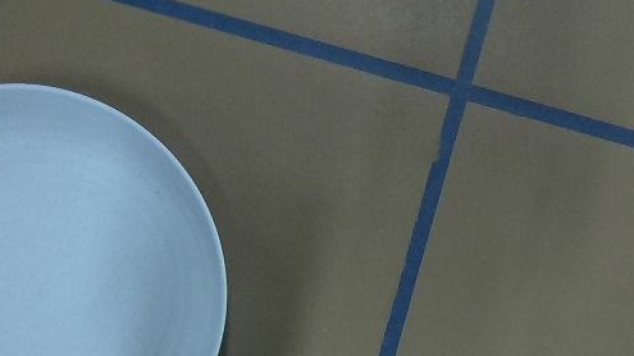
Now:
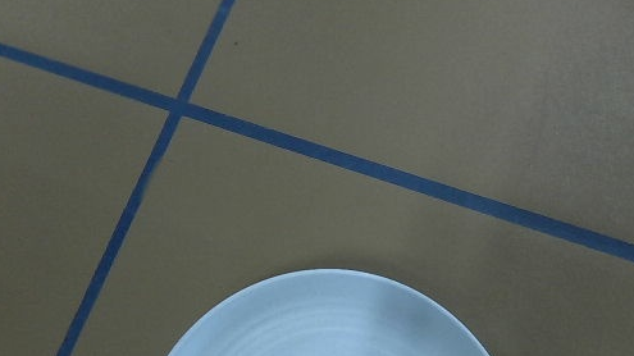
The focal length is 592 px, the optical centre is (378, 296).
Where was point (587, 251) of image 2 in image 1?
[284, 53]
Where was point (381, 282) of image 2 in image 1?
[63, 95]
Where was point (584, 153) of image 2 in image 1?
out of view
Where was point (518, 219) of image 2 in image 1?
[213, 23]
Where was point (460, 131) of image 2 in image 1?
out of view
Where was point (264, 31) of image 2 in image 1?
out of view
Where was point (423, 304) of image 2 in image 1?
[111, 115]
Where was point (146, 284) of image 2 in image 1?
out of view
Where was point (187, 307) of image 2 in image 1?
out of view
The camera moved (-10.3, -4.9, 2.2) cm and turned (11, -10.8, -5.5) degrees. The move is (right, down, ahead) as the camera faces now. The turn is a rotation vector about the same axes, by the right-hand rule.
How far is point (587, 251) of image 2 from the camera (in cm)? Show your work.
Same point in image 1: (284, 53)
Lens distortion: small
Without the rotation = (284, 53) rotated by (-11, 10.8, 5.5) degrees = (416, 177)
Disparity in x = 416 - 587 = -171 px
Pixels from centre = 416 - 378 = 38 px
Depth = (focal length * move right - pixels from centre * move ahead) / disparity = (592 * (-10.3) - 38 * 2.2) / (-171) = (-6097.6 - 83.6) / (-171) = -6181.2 / (-171) = 36.1 cm
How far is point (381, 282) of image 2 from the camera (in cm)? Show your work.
Same point in image 1: (63, 95)
Lens distortion: small
Without the rotation = (63, 95) rotated by (-11, 10.8, 5.5) degrees = (218, 205)
Disparity in x = 218 - 381 = -163 px
Pixels from centre = 218 - 378 = -160 px
Depth = (focal length * move right - pixels from centre * move ahead) / disparity = (592 * (-10.3) - (-160) * 2.2) / (-163) = (-6097.6 - (-352)) / (-163) = -5745.6 / (-163) = 35.2 cm
